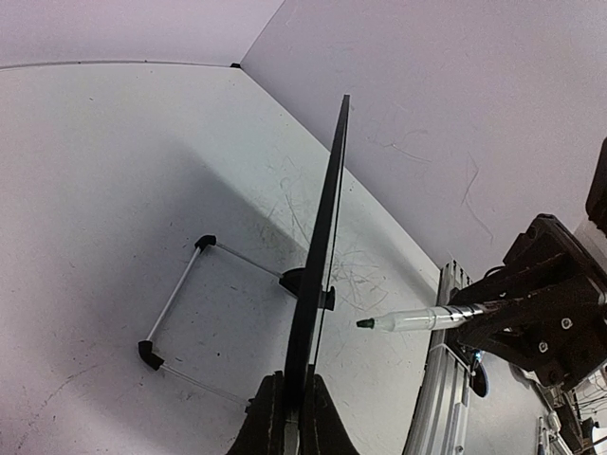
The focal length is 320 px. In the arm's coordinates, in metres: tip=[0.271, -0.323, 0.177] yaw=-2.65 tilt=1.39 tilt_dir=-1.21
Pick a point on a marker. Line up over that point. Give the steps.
Marker: pixel (437, 318)
Going straight down, the gripper lands at: (159, 445)
Offset right in the image ~ 0.056 m
Offset up in the image ~ 0.032 m
Image right, in the arm's axes = (cos(yaw), sin(yaw)) = (cos(-2.65), sin(-2.65)) = (-0.882, -0.472)
Image up, in the arm's axes = (-sin(yaw), cos(yaw)) = (0.472, -0.882)
Move = offset right * image right + offset up * image up = 0.056 * (-0.882, -0.472) + 0.032 * (0.472, -0.882) = (-0.034, -0.055) m
Target = tip + move = (0.271, -0.323) + (-0.034, -0.055) = (0.237, -0.378) m
Distance to move = sqrt((-0.034)**2 + (-0.055)**2) = 0.065 m
Already lined up (within 0.02 m)? 0.065 >= 0.02, so no
